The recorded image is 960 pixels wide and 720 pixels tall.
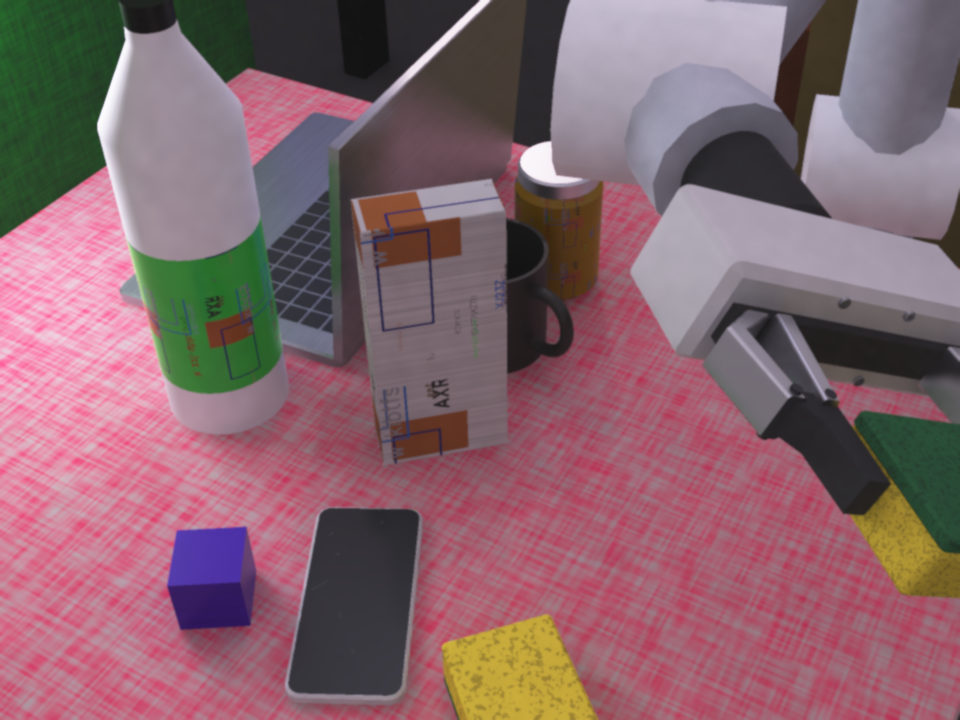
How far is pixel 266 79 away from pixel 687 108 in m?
0.808

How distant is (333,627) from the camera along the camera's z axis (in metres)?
0.729

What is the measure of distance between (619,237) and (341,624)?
453mm

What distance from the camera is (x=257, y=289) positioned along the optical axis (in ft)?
2.657

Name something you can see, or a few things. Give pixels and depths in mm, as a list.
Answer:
- box (435,317): 763 mm
- bottle (193,226): 748 mm

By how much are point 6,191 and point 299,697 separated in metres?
0.573

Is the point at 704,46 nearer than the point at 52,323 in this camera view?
Yes

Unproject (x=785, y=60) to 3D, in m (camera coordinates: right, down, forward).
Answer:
(0.697, -0.683, 2.757)

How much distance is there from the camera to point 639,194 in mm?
1085

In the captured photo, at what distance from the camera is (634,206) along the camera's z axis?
3.515ft

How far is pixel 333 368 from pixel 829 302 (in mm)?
526

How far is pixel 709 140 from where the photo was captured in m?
0.538

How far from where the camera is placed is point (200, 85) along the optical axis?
28.20 inches

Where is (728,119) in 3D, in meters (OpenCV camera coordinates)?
(0.109, -0.106, 0.533)

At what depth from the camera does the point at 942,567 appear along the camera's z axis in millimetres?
371

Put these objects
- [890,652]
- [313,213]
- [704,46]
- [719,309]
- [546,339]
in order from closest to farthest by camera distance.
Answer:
1. [719,309]
2. [704,46]
3. [890,652]
4. [546,339]
5. [313,213]

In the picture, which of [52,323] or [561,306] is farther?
[52,323]

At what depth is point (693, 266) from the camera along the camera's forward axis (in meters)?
0.448
